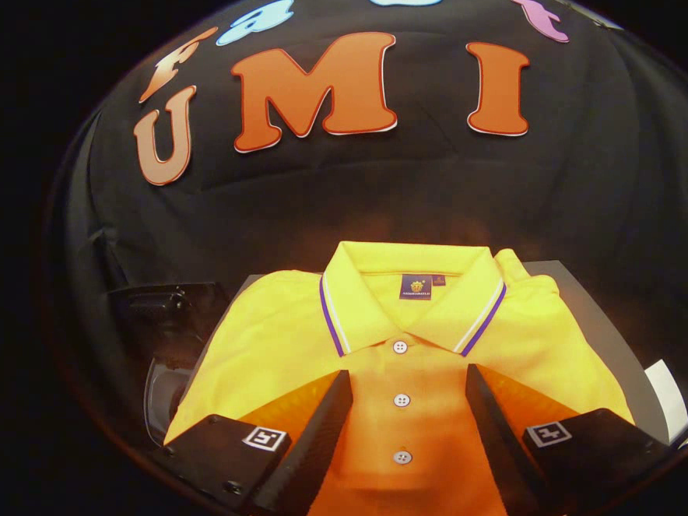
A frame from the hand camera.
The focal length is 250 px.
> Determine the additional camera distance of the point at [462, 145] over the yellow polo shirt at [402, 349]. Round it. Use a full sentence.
With the yellow polo shirt at [402, 349] set to zero depth, the point at [462, 145] sits at 33 centimetres.
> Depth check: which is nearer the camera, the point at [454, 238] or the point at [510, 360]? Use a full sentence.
Between the point at [454, 238] and the point at [510, 360], the one that comes first in depth is the point at [510, 360].
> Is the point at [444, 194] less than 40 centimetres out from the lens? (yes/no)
no
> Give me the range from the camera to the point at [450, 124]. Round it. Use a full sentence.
The estimated depth of the point at [450, 124] from the camera is 47 centimetres.
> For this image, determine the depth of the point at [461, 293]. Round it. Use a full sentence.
The point at [461, 293] has a depth from the camera of 19 centimetres.
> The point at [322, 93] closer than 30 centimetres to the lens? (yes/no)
no
